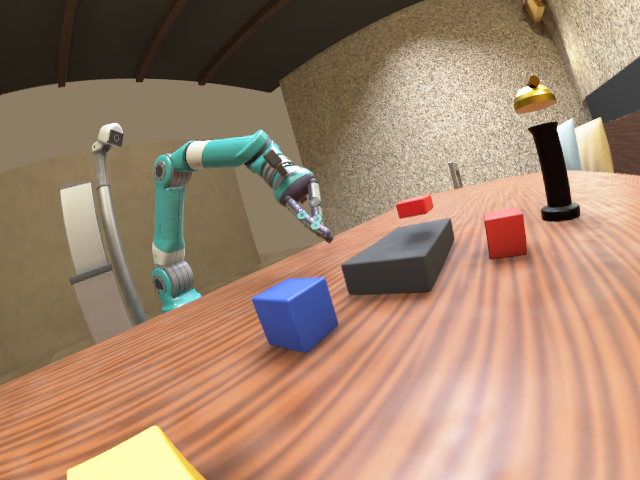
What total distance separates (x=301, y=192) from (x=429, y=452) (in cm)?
38.0

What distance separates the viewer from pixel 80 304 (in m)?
0.331

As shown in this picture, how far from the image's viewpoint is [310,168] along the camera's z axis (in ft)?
13.170

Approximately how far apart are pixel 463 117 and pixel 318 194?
10.014ft

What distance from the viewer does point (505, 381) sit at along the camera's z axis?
0.080m

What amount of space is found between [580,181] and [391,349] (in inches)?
32.85

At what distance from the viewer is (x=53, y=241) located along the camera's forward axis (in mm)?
2631

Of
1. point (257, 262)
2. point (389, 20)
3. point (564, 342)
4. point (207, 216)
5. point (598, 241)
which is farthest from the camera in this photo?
point (257, 262)

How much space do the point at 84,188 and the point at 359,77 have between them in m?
3.665

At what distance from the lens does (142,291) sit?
12.992 ft

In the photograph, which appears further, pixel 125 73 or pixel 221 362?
pixel 125 73

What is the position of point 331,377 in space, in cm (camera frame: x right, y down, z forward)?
(0.7, 8.1, 13.2)

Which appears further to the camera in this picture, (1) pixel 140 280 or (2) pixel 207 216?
(2) pixel 207 216

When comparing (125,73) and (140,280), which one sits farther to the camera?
(140,280)

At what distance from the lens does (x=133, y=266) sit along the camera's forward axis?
3.892 m

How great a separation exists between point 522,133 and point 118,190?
258.74 inches

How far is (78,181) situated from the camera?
10.094 ft

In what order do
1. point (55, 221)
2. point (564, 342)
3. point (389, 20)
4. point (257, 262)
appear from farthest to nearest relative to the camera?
point (257, 262)
point (55, 221)
point (389, 20)
point (564, 342)

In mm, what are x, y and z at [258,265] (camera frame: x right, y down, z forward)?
(-1546, 641, 6150)

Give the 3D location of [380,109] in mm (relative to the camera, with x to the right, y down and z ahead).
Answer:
(830, -1791, 3053)

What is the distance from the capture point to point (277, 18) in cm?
222.3

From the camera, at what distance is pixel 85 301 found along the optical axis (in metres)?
0.342

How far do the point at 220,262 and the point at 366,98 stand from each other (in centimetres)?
454.0
